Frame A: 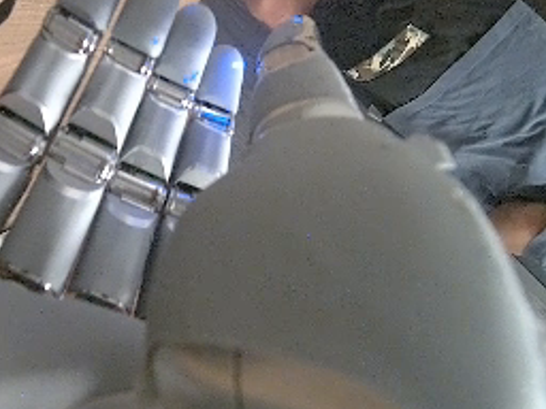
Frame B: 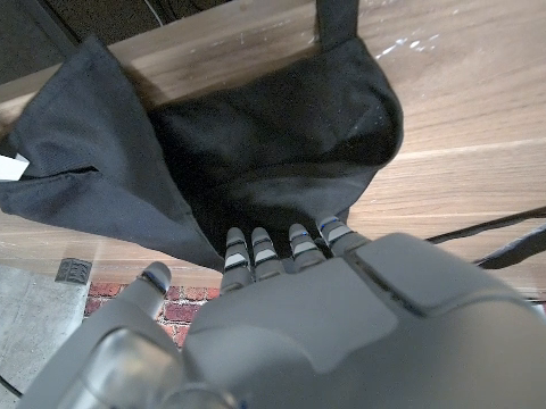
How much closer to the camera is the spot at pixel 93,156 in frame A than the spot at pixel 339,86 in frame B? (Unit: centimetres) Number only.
4.6
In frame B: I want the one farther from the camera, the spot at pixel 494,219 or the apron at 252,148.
spot at pixel 494,219
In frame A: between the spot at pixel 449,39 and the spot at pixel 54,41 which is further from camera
spot at pixel 449,39
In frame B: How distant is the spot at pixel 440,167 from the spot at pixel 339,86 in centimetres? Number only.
11.8
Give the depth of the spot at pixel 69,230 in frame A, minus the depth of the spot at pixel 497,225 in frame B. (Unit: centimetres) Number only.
-20.7
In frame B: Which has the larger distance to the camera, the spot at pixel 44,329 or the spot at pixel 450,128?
spot at pixel 44,329
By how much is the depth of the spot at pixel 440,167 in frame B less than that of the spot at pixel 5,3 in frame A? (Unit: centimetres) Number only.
3.6
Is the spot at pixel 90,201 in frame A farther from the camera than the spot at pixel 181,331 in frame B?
no
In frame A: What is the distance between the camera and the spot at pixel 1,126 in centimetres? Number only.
8.9
